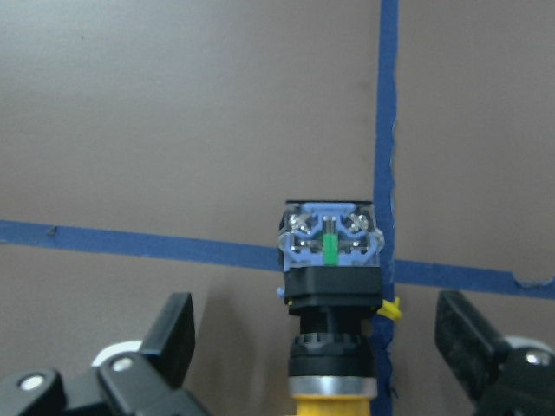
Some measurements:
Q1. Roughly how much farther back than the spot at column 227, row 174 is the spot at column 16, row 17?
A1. around 3.2 cm

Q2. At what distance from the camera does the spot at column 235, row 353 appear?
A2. around 15.5 cm

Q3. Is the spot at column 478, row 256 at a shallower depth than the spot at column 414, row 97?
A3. yes

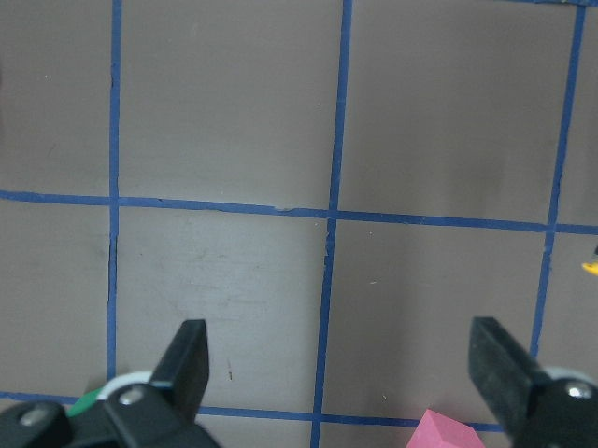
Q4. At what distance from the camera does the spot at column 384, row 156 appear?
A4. around 46.9 cm

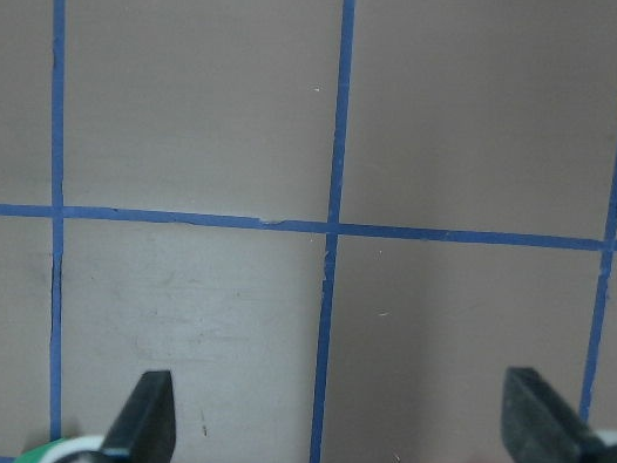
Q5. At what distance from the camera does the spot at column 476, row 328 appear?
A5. around 48.5 cm

